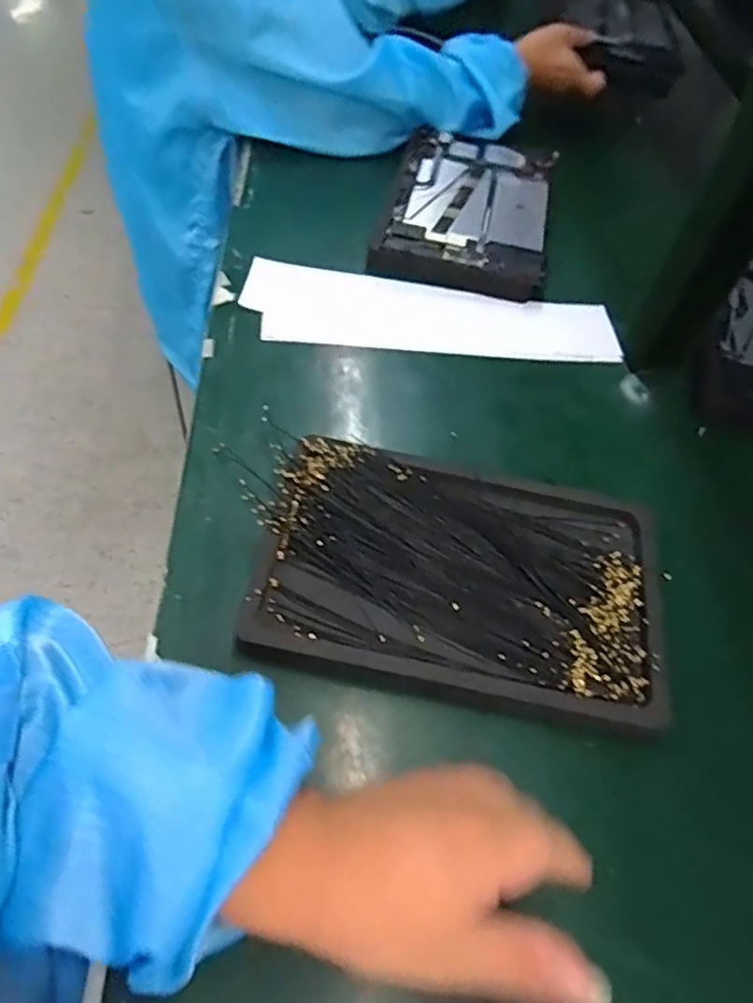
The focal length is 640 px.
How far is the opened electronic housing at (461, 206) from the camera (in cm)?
63.2
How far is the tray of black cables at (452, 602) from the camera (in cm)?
40.5
